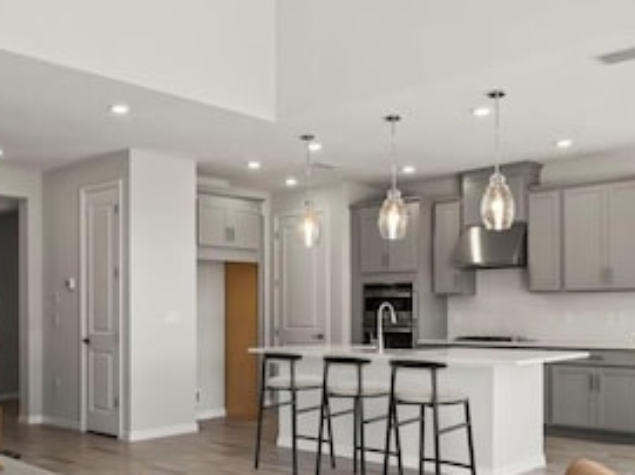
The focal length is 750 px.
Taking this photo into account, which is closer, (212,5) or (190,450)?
(212,5)

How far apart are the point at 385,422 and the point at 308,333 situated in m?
3.20

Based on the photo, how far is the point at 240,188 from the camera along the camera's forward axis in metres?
8.98

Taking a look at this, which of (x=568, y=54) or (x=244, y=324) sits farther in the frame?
(x=244, y=324)

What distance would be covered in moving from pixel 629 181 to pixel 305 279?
12.0 feet

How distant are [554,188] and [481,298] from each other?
150 cm

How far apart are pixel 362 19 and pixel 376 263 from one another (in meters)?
3.83

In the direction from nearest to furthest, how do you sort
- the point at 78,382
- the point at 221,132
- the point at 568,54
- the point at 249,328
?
the point at 568,54 < the point at 221,132 < the point at 78,382 < the point at 249,328

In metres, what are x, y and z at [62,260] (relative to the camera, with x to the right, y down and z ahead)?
(-2.62, 0.26, 7.68)

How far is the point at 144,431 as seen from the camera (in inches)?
268

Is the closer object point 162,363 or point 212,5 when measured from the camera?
point 212,5

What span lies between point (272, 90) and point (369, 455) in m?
2.87

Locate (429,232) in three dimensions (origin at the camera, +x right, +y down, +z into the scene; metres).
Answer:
(1.25, -0.02, 8.52)

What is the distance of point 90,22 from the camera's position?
4522 mm

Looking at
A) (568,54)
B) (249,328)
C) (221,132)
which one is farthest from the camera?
(249,328)

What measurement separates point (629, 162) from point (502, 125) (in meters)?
1.85

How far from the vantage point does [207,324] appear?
8.78 m

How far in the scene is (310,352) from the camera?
6.12 metres

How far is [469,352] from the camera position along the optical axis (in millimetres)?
6253

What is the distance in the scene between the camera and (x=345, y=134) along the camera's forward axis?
21.4ft

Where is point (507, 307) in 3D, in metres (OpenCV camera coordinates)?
(2.05, 0.78, 8.13)

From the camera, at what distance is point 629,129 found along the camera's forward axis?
6.47 meters

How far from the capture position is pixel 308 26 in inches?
217
